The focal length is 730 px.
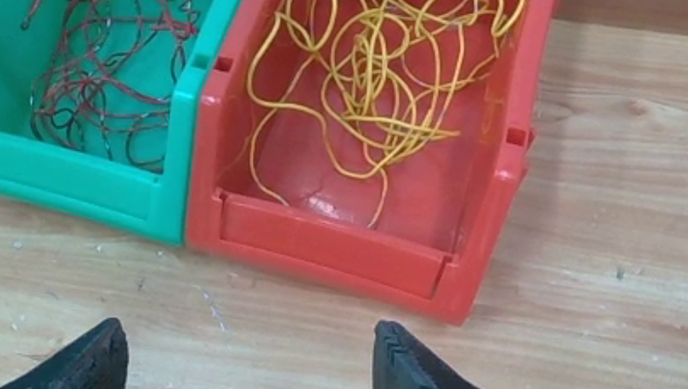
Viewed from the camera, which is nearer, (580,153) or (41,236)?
(41,236)

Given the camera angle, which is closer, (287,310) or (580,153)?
(287,310)

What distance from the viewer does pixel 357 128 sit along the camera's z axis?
13.99 inches

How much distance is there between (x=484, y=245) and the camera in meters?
0.28

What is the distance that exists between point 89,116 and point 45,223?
0.193 feet

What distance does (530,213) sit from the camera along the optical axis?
1.130 ft

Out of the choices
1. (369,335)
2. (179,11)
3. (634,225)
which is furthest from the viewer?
(179,11)

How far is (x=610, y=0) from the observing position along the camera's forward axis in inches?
14.89

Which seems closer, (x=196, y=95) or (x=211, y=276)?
(x=196, y=95)

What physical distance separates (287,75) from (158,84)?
0.07 metres

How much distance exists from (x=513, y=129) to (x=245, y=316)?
0.14 metres

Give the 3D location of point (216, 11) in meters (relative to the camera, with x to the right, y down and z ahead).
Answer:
(-0.052, -0.074, 0.296)

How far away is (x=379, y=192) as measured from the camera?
343 millimetres

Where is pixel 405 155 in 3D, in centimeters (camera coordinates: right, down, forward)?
(2.7, -1.7, 34.2)

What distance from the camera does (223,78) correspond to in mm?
279

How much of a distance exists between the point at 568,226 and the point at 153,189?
18.6cm

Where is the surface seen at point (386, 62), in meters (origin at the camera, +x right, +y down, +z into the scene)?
(0.019, -0.060, 0.343)

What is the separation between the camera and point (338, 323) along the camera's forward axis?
0.32 m

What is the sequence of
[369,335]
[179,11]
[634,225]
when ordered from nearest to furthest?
[369,335] → [634,225] → [179,11]

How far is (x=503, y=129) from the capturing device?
0.895ft

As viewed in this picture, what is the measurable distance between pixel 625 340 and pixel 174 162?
0.20 metres

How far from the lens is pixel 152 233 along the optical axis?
0.993 feet

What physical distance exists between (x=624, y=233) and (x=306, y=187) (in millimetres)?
145
